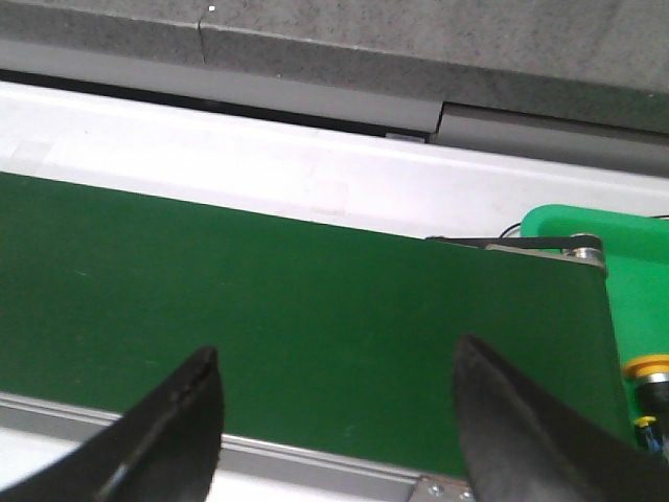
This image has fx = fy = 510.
Measured from the camera, the spot at pixel (507, 44) sits behind the spot at pixel (91, 249) by 12cm.
Of the spot at pixel (489, 173) and the spot at pixel (226, 477), the more distant from the viewpoint is the spot at pixel (489, 173).
Subtracting the depth of the spot at pixel (601, 357) from that of the spot at pixel (273, 139) gives 20cm.
The distance separating the spot at pixel (273, 139) and the spot at pixel (91, 249) is roughly 22cm.
The distance separating the spot at pixel (489, 173) and the spot at pixel (601, 357) is roughly 23cm.
A straight line from the spot at pixel (445, 357) to the spot at pixel (226, 477) would be 15cm long.
